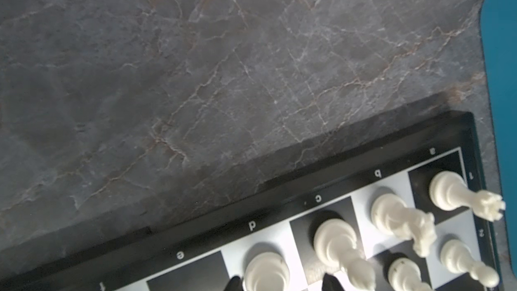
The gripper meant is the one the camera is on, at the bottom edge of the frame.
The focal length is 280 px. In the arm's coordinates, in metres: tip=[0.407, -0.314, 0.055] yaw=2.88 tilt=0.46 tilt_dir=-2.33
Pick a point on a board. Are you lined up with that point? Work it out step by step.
Board: pixel (159, 279)
Going straight down, the gripper lands at: (282, 290)
Gap right in the picture ≈ -0.045 m
Gap up in the picture ≈ -0.008 m (measured parallel to the ground, though from here the point appears above the landing spot)
Picture right, in the arm's axes = (cos(yaw), sin(yaw)) = (cos(2.88), sin(2.88)) = (-0.966, 0.259)
Picture up, in the arm's axes = (-sin(yaw), cos(yaw)) = (-0.259, -0.966)
Move = gap right × picture right + gap up × picture up = -0.045 × (-0.966, 0.259) + (-0.008) × (-0.259, -0.966) = (0.046, -0.004) m
Goal = tip + move = (0.407, -0.314) + (0.046, -0.004) = (0.453, -0.318) m
Distance to move = √(0.046² + (-0.004)²) = 0.046 m
Lined up (within 0.02 m)? 0.046 ≥ 0.02, so no
